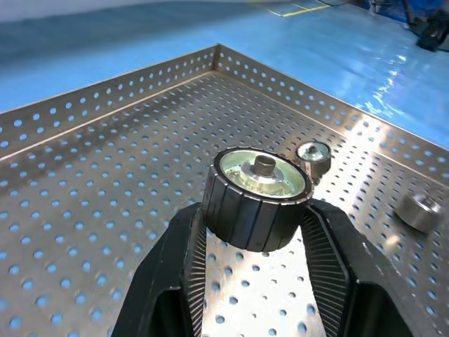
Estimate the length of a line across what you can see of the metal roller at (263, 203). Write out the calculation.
Physical size: about 3.3 cm
Edge pixels: (207, 180), (300, 218)
Apparent size = sqrt((300 - 207)^2 + (218 - 180)^2) = 100 px
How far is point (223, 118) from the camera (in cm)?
32.3
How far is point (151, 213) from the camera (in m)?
0.219
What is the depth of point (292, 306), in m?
0.187
